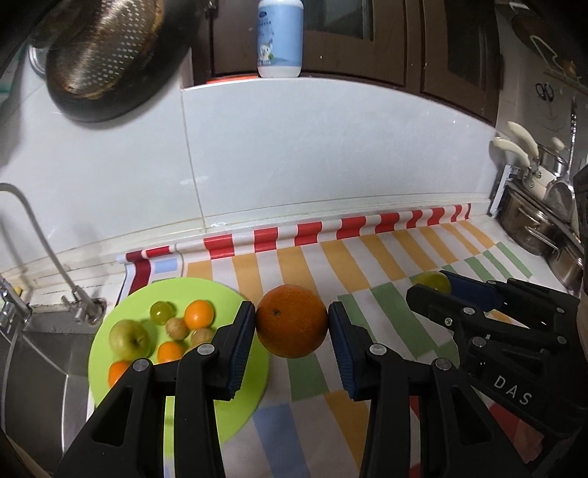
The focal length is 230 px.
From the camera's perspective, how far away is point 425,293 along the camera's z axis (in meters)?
0.121

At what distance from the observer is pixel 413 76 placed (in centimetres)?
28.7

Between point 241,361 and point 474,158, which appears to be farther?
point 474,158

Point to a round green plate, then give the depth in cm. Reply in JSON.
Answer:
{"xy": [221, 416], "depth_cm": 15.0}

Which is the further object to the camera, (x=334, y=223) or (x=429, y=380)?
(x=334, y=223)

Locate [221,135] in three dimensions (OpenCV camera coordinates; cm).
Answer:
(-8.7, -14.3, 24.6)

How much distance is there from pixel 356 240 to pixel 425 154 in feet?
0.685

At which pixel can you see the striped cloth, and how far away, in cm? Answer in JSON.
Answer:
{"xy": [368, 265], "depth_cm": 32.0}

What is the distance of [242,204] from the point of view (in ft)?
1.035

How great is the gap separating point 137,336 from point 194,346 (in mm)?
64

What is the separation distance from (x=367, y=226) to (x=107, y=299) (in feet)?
1.469

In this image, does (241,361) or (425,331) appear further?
(425,331)

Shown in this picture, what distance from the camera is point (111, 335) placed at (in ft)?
0.544

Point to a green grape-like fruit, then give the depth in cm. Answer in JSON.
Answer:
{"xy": [161, 313], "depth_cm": 22.2}

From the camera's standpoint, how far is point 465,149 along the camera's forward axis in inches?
13.28

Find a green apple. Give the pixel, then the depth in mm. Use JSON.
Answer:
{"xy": [129, 339], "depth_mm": 171}

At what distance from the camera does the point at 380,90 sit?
0.246 meters

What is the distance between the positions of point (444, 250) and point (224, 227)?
382 mm

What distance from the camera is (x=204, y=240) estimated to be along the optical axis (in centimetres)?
30.6

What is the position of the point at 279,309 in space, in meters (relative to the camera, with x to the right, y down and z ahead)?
(-0.006, 0.030, 0.113)

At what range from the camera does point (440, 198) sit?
40.0 centimetres

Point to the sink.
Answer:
[40,353]
